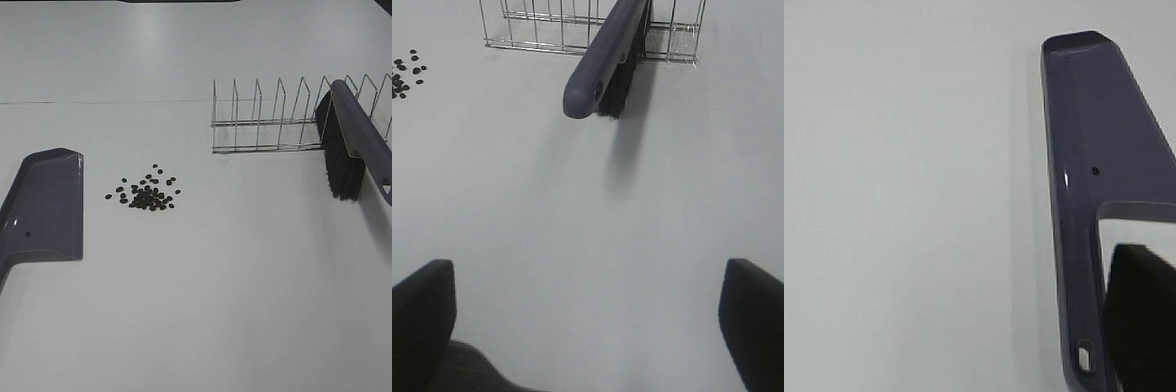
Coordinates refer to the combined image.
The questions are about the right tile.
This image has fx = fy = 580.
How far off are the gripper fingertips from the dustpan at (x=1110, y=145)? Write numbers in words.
Three hundred ninety-two millimetres.
